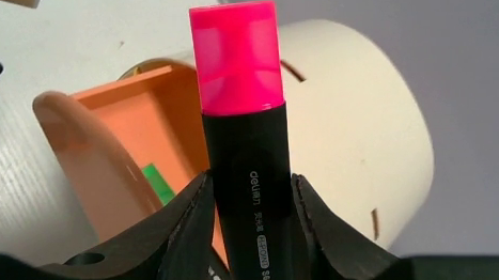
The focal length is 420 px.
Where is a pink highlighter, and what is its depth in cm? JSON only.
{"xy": [247, 184], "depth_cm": 13.7}
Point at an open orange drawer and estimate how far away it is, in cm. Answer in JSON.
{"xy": [131, 119], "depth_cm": 26.1}
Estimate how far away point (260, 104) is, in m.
0.130
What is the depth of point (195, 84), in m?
0.259
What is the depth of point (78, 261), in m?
0.074
